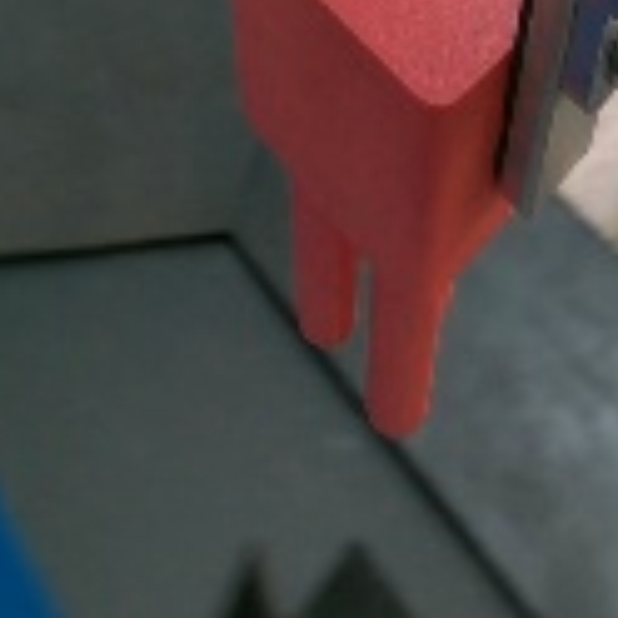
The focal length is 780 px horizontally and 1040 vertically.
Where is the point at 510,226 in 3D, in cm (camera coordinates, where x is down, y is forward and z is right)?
(-4.9, 60.6, 16.0)

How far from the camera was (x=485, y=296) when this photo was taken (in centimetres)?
58.9

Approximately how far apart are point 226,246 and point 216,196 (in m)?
0.03

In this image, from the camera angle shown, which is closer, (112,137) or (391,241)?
(391,241)

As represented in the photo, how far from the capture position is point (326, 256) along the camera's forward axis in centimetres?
17.3

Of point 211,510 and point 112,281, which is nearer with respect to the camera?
point 211,510

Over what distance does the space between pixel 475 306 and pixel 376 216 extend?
1.567 feet

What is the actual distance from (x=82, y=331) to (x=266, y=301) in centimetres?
16.4

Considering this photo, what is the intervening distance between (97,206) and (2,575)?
0.921 ft

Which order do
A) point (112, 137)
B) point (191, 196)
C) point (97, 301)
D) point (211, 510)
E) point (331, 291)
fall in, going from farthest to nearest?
point (191, 196), point (112, 137), point (97, 301), point (211, 510), point (331, 291)

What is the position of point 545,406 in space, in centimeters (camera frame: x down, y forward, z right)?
(5.1, 55.1, 16.8)

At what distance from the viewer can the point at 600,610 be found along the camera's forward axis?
0.50 metres

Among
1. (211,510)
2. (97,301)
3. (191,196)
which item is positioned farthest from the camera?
(191,196)

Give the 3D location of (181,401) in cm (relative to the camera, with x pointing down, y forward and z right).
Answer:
(4.3, 50.9, -7.9)

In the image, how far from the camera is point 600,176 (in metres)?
0.67

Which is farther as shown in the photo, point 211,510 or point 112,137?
point 112,137

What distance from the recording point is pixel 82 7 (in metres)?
0.55

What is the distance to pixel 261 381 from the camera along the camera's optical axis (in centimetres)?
55.8

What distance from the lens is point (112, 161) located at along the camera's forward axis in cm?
57.0

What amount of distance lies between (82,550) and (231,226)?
0.968 ft

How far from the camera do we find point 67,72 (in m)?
0.54

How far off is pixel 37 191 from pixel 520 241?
35.3 cm

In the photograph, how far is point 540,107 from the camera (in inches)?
4.12
